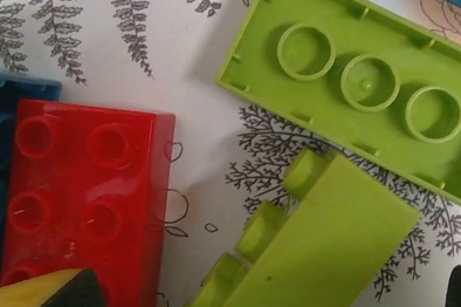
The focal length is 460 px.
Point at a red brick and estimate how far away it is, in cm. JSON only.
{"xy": [80, 204], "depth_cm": 9.9}
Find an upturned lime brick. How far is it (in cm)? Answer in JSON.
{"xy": [378, 80], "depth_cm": 10.5}
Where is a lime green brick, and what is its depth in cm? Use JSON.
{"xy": [284, 298], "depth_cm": 9.2}
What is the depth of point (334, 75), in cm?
10.6
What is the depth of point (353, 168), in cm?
8.9
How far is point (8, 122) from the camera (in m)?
0.098
